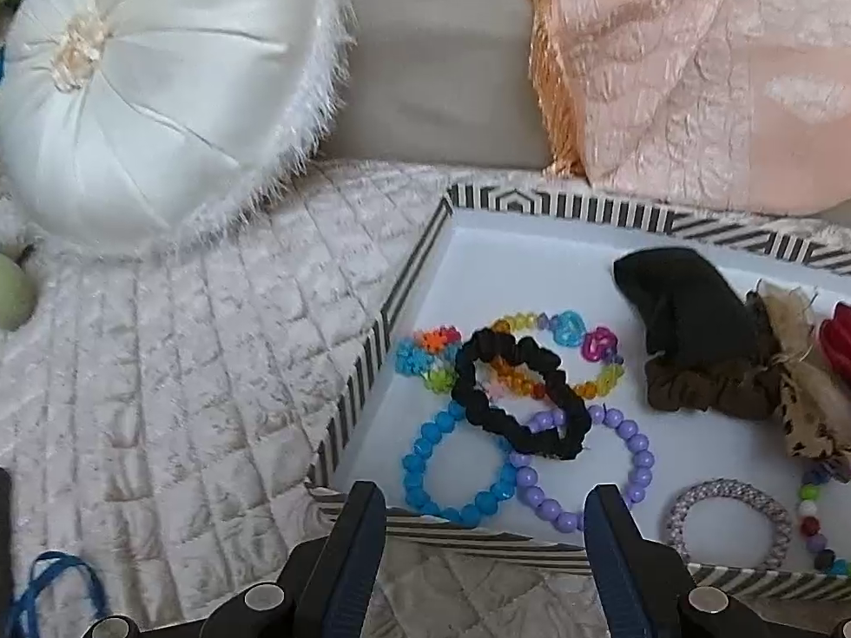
Q1. Looking at this photo, what's the depth of the white round cushion? (Unit: cm)
A1. Approximately 28.0 cm

Q2. Looking at this photo, what's the depth of the striped tray? (Unit: cm)
A2. Approximately 35.0 cm

Q3. Looking at this photo, what's the depth of the black scrunchie? (Unit: cm)
A3. Approximately 26.5 cm

Q4. Looking at this picture, how long is the black scrunchie? (Unit: cm)
A4. Approximately 7.2 cm

Q5. Estimate the true distance between the black scrunchie at (x=486, y=346) and the white round cushion at (x=177, y=33). (Unit: cm)
A5. Approximately 31.9 cm

